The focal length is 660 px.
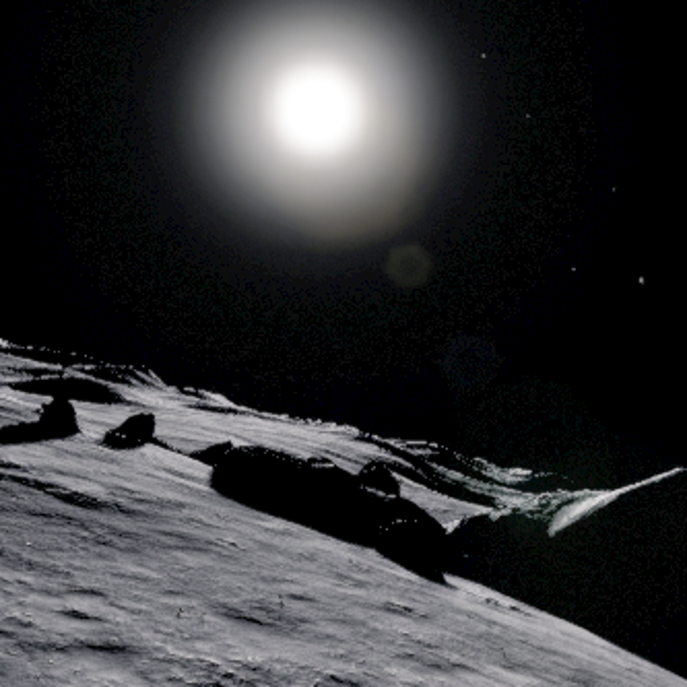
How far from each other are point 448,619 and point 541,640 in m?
2.28

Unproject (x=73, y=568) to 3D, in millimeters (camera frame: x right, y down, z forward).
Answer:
(-4210, 3623, 11602)

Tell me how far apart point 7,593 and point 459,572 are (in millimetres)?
17696

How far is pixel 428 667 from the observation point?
33.5 ft

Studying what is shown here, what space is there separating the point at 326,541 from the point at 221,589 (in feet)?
24.5

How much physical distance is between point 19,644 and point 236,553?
6820mm

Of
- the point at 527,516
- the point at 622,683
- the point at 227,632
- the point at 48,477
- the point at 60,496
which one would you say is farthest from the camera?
the point at 527,516

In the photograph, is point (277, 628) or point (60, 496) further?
point (60, 496)

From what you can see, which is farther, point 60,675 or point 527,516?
point 527,516

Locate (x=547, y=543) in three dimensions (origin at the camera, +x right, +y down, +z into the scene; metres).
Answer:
(7.74, 7.48, 24.07)

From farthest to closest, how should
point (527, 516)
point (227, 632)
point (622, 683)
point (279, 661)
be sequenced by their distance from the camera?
1. point (527, 516)
2. point (622, 683)
3. point (227, 632)
4. point (279, 661)

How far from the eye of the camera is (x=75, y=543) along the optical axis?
515 inches

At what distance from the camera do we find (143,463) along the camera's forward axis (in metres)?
25.4

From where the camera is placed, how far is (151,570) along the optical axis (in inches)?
486

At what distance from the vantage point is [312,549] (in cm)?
1715

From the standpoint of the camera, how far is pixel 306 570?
49.1ft

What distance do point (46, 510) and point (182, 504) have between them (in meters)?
4.61

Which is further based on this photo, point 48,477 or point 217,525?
point 48,477

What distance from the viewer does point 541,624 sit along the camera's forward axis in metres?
16.5

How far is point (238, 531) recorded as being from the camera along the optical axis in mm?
17314

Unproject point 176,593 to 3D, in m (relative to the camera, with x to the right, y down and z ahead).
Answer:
(-2.56, 4.03, 11.38)

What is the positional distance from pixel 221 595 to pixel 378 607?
3191 mm

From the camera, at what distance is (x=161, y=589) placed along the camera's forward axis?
11444 millimetres
